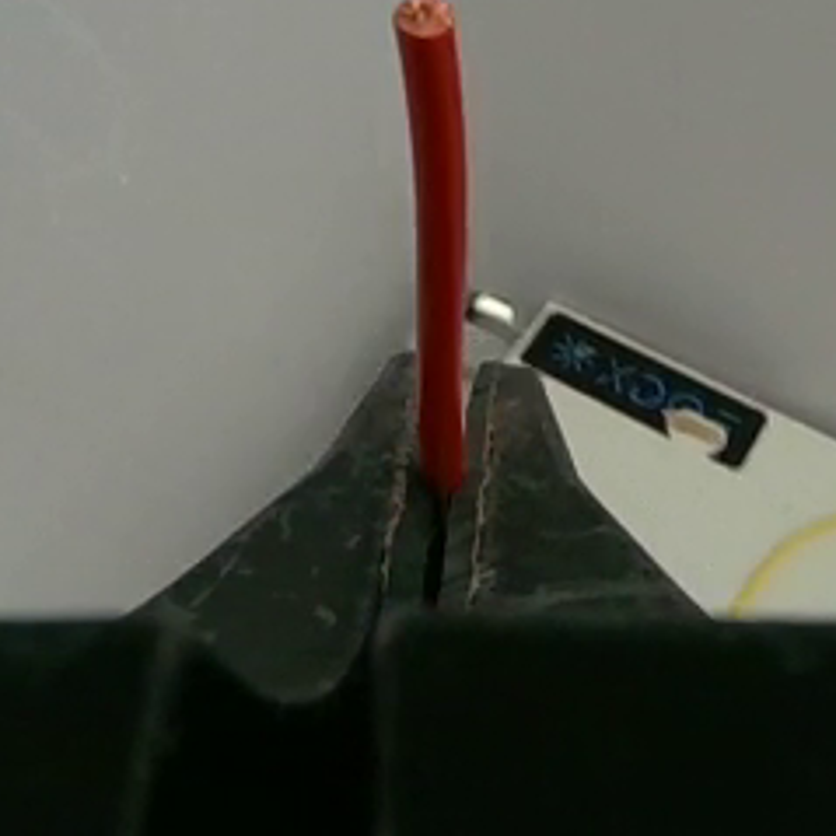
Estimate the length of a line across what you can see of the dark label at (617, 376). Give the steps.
Actual size ≈ 10.8 cm
Edges: (537, 336), (753, 444)
Size in pixels = √((753 − 537)² + (444 − 336)²) = 241 px
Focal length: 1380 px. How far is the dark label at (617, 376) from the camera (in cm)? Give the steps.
Depth = focal length × actual size / size in pixels = 1380 × 10.8 / 241 = 61.8 cm
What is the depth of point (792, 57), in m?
0.480
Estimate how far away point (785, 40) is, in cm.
47.6
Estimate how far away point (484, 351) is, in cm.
64.3
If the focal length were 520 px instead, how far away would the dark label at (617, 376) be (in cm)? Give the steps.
Depth = focal length × actual size / size in pixels = 520 × 10.8 / 241 = 23.3 cm
